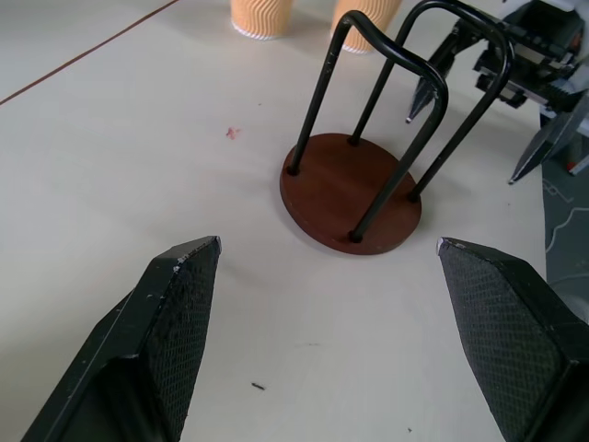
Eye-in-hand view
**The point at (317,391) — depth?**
18.2 centimetres

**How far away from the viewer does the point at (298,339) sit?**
19.5 centimetres

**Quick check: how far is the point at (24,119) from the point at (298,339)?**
22.3 centimetres

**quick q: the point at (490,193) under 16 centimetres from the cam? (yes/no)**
No

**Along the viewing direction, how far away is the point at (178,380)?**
7.0 centimetres

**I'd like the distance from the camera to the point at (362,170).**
26.3 centimetres

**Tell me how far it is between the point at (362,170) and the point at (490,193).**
11.4 centimetres

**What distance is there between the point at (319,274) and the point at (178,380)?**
15.4 centimetres

